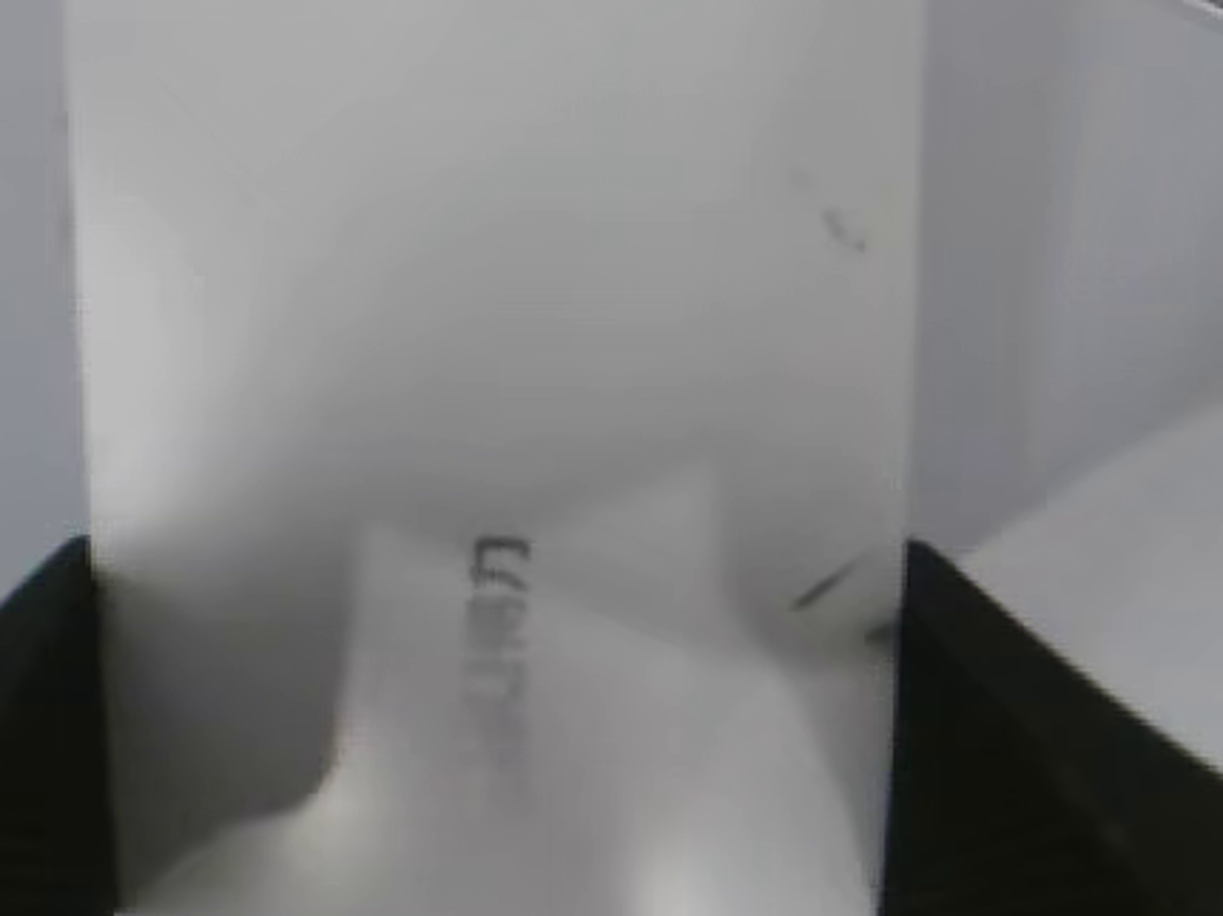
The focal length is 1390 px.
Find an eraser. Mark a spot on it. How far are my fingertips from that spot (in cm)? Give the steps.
Where the fingertips would meet: pixel (493, 624), depth ≈ 12.1 cm
Eraser: pixel (487, 357), depth ≈ 10.0 cm
Forward = object depth − fingertip depth = 10.0 − 12.1 = -2.1 cm
Right of the fingertips ≈ 0.0 cm
Down from the fingertips ≈ -2.4 cm
Total distance = √(forward² + right² + down²) = √((-2.1)² + 0.0² + (-2.4)²) = 3.2 cm
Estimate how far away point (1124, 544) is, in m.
0.14
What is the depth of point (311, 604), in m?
0.10
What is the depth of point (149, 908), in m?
0.11
